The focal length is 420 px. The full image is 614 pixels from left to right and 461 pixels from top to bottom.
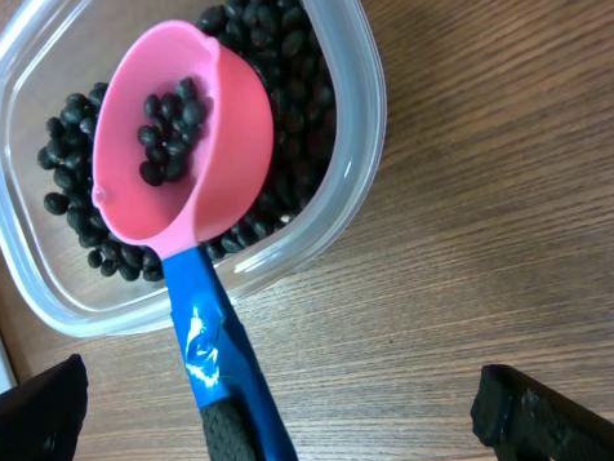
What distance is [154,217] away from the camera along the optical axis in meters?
0.151

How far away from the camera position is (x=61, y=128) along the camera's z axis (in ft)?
0.582

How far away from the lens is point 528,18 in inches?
5.60

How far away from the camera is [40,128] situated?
0.578ft

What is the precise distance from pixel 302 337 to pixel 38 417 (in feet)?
0.429

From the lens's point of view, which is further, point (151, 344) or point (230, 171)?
point (151, 344)

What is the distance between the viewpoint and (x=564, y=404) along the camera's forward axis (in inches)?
2.94

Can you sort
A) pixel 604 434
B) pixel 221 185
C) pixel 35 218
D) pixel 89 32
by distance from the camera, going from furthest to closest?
pixel 35 218 → pixel 89 32 → pixel 221 185 → pixel 604 434

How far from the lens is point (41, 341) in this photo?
28.8 centimetres

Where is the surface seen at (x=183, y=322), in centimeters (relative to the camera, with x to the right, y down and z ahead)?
(-3.3, 2.4, 11.0)

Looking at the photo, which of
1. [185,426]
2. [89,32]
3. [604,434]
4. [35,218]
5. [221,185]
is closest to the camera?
[604,434]

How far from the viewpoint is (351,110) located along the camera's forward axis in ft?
0.326

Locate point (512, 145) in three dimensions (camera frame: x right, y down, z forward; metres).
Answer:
(0.072, -0.030, 0.149)

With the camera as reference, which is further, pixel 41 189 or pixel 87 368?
pixel 87 368

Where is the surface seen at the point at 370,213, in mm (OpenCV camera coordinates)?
(26, -7, 174)

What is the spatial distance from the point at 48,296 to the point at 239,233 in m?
0.080

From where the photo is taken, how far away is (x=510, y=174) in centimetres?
15.1

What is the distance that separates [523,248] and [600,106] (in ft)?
0.169

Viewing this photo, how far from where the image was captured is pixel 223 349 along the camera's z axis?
0.336ft

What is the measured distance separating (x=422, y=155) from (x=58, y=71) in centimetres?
14.8

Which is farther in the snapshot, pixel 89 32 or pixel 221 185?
pixel 89 32

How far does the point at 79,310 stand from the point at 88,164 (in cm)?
6.3

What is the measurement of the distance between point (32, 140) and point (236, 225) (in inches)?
3.87
